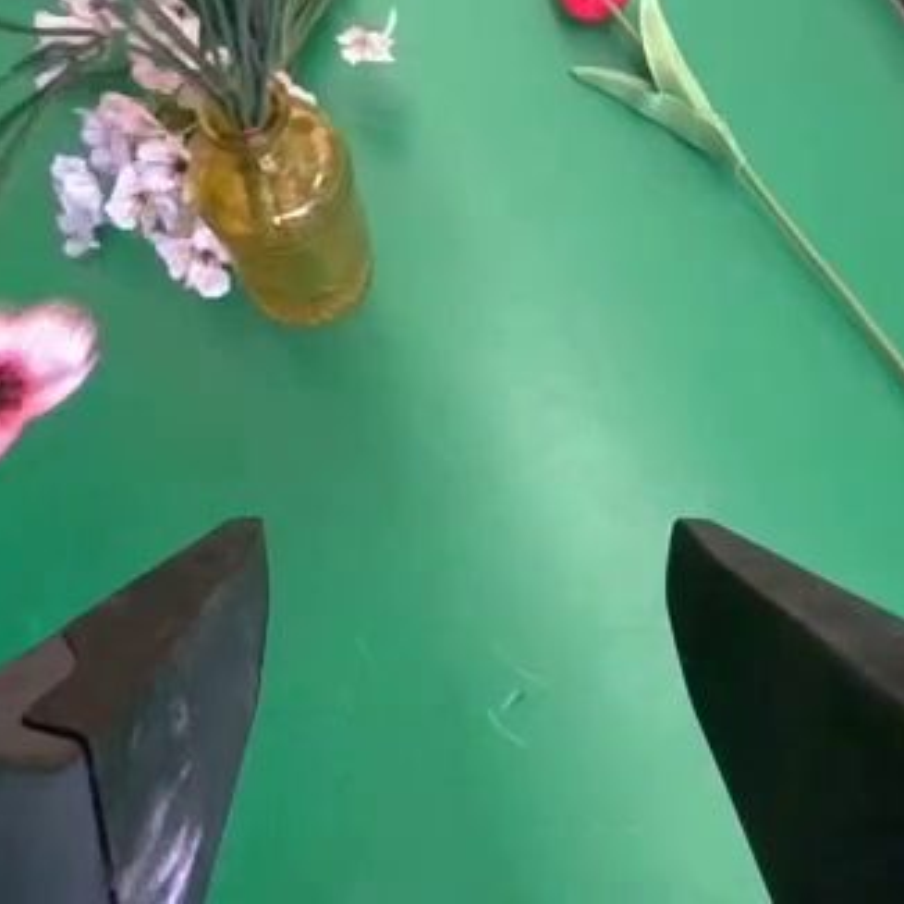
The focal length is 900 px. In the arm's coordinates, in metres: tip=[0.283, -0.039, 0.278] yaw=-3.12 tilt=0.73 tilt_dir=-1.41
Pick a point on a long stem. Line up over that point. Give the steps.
Long stem: at (852, 303)
Going straight down, the gripper lands at: (499, 698)
Offset right in the image ≈ 0.166 m
Offset up in the image ≈ 0.168 m
Image right, in the arm's axes = (cos(yaw), sin(yaw)) = (cos(-3.12), sin(-3.12)) = (-1.000, -0.022)
Image up, in the arm's axes = (-sin(yaw), cos(yaw)) = (0.022, -1.000)
Move = offset right · image right + offset up · image up = 0.166 · (-1.000, -0.022) + 0.168 · (0.022, -1.000) = (-0.162, -0.172) m
Goal = tip + move = (0.283, -0.039) + (-0.162, -0.172) = (0.121, -0.211) m
Length of the move = √((-0.162)² + (-0.172)²) = 0.236 m
Already lined up (within 0.02 m)? 0.236 ≥ 0.02, so no
